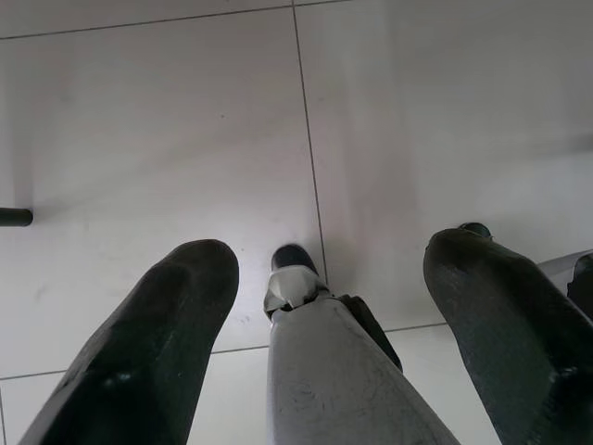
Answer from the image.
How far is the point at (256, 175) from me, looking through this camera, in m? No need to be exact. About 0.61m
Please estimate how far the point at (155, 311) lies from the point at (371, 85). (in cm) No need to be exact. About 60cm
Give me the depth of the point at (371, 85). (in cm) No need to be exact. About 60cm
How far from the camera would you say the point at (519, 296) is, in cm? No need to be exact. About 7cm
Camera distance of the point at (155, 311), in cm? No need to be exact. About 7cm
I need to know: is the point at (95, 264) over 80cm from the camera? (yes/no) No
